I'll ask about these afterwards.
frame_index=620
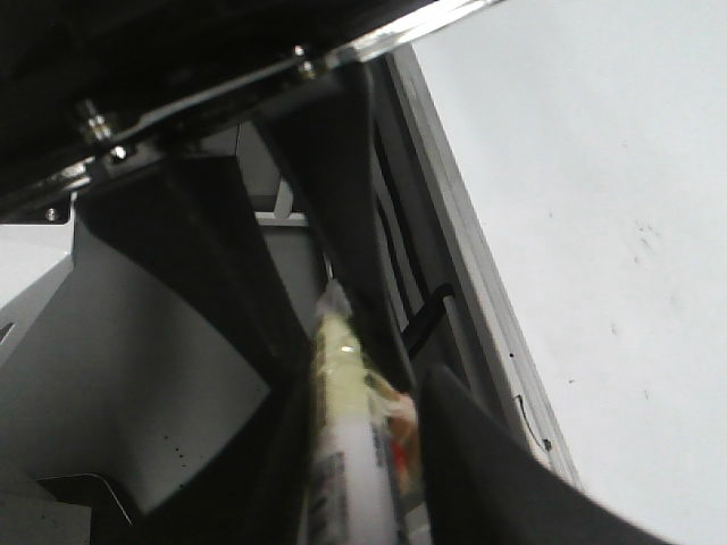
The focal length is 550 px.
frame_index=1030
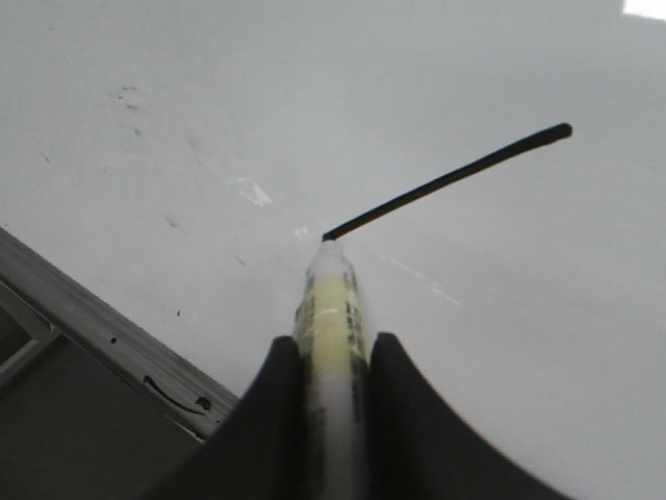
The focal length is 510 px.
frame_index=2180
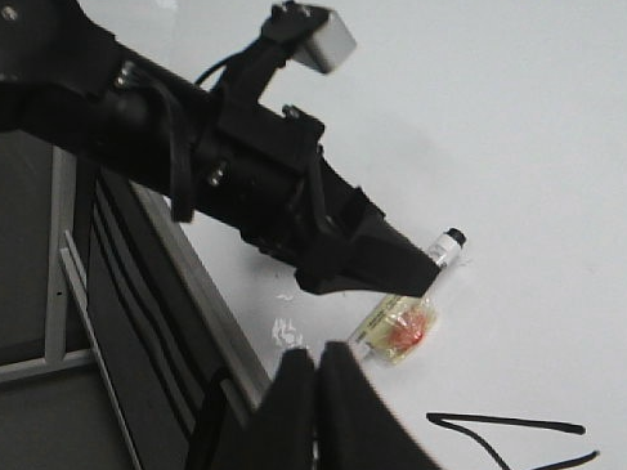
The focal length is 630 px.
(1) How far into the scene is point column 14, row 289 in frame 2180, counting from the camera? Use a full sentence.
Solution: Along the camera's viewing axis, point column 14, row 289 in frame 2180 is 119.4 centimetres out.
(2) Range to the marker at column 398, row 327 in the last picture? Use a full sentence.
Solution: Measured from the camera, the marker at column 398, row 327 in the last picture is 38.5 centimetres away.
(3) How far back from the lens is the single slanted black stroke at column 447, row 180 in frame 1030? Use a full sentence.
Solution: The single slanted black stroke at column 447, row 180 in frame 1030 lies at roughly 16.7 centimetres from the camera.
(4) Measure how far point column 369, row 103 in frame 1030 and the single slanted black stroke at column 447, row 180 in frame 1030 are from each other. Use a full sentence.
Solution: The distance separating point column 369, row 103 in frame 1030 and the single slanted black stroke at column 447, row 180 in frame 1030 is roughly 3.9 centimetres.
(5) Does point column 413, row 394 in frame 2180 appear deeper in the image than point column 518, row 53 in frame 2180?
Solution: No
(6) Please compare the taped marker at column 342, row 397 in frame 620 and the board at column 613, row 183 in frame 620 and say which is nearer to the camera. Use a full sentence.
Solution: The taped marker at column 342, row 397 in frame 620 and the board at column 613, row 183 in frame 620 differ in depth, and the closer of them is the taped marker.
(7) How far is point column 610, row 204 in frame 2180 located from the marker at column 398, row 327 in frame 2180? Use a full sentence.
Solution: The real-world distance between point column 610, row 204 in frame 2180 and the marker at column 398, row 327 in frame 2180 is approximately 15.0 centimetres.
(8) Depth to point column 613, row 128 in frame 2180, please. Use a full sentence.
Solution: Judging by eye, point column 613, row 128 in frame 2180 is 41.0 centimetres from the camera.
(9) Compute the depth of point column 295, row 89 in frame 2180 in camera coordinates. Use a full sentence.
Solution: The estimated depth of point column 295, row 89 in frame 2180 from the camera is 56.0 centimetres.
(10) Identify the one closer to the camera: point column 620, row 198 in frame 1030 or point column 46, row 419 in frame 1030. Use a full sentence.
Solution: Comparing point column 620, row 198 in frame 1030 with point column 46, row 419 in frame 1030, the nearer to the camera is point column 620, row 198 in frame 1030.
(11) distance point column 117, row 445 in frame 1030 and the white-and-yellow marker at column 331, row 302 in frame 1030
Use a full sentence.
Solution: The 3D distance between point column 117, row 445 in frame 1030 and the white-and-yellow marker at column 331, row 302 in frame 1030 comes to 97.1 centimetres.
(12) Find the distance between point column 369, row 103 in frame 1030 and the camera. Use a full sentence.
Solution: In camera coordinates, point column 369, row 103 in frame 1030 has a depth of 17.9 centimetres.
